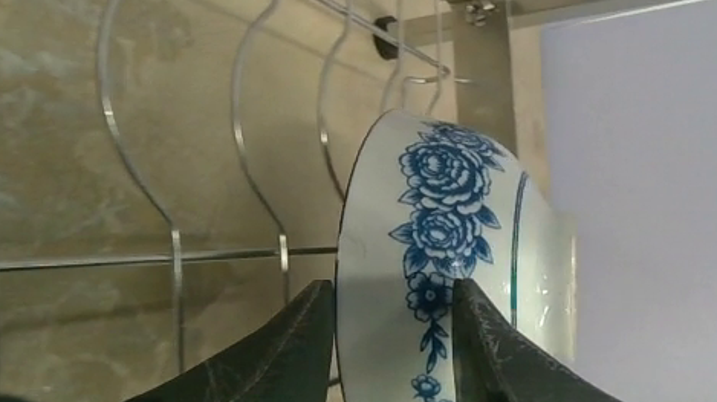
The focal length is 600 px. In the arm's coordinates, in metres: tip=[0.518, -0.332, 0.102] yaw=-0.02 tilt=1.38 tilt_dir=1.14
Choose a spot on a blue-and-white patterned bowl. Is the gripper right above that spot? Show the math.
Blue-and-white patterned bowl: at (444, 208)
Spot straight below the gripper: (392, 291)
Offset right in the image ≈ 0.010 m
Offset up in the image ≈ 0.022 m
Image right, in the arm's axes = (cos(yaw), sin(yaw)) = (cos(-0.02), sin(-0.02)) = (1.000, -0.020)
Image up, in the arm's axes = (-sin(yaw), cos(yaw)) = (0.020, 1.000)
Move = offset right × image right + offset up × image up = 0.010 × (1.000, -0.020) + 0.022 × (0.020, 1.000) = (0.010, 0.022) m
New position = tip + move = (0.518, -0.332) + (0.010, 0.022) = (0.528, -0.310) m
Length of the move = √(0.010² + 0.022²) = 0.024 m
Lined up (within 0.02 m)? 0.024 ≥ 0.02, so no
